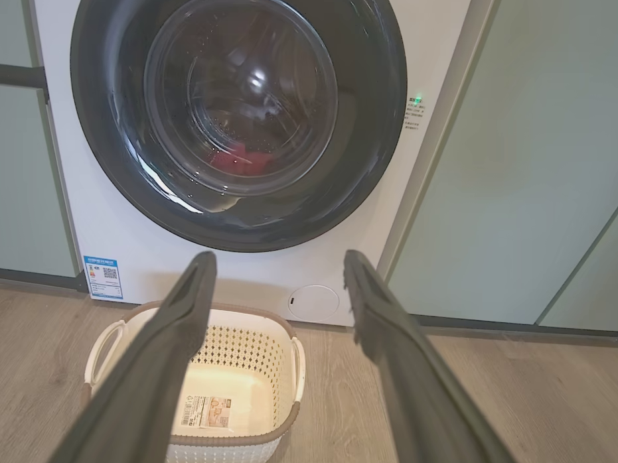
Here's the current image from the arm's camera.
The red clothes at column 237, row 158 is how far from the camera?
approx. 22.0 inches

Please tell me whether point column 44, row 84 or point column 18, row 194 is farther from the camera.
point column 18, row 194

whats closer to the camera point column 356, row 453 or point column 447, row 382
point column 447, row 382

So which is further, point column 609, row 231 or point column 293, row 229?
point column 609, row 231

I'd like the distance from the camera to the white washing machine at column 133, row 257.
approx. 25.1 inches

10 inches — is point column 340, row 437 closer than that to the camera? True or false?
false

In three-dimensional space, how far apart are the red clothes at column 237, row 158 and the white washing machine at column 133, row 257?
approx. 12.0 inches

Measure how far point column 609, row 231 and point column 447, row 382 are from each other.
approx. 33.6 inches

